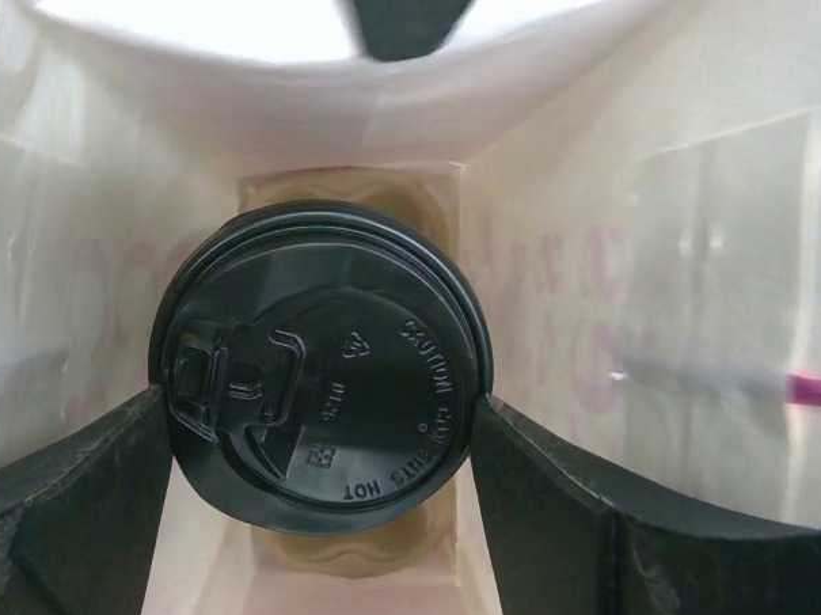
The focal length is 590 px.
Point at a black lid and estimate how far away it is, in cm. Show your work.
Position in the image: (322, 353)
Edges: (272, 206), (372, 525)
Size in the image = sqrt((372 - 272)^2 + (525 - 206)^2) = 334 px
Real size: about 8.3 cm
Depth = focal length * real size / size in the image = 590 * 8.3 / 334 = 14.7 cm
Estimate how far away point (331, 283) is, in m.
0.134
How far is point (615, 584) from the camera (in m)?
0.073
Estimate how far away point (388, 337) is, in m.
0.137
